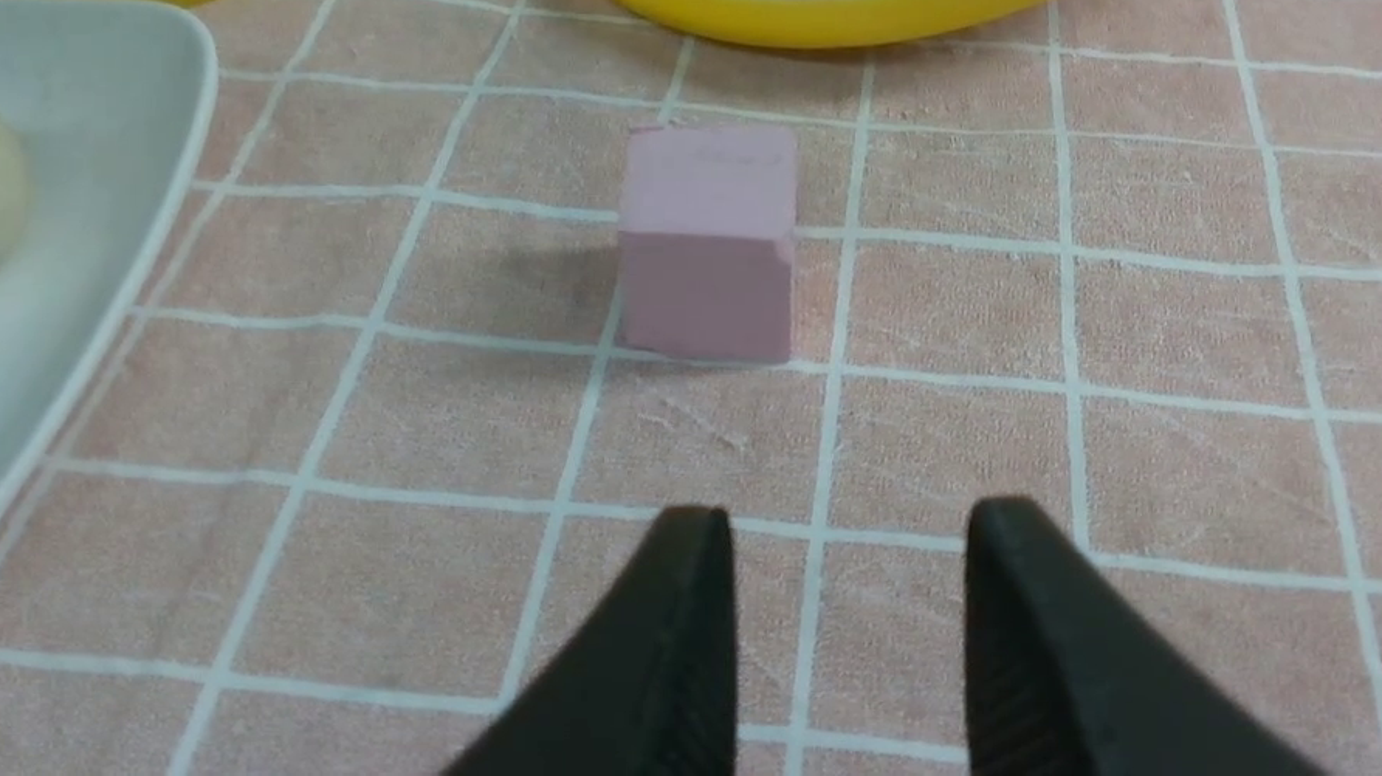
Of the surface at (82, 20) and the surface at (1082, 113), the surface at (82, 20) is higher.
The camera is 0.216 m above the tabletop.
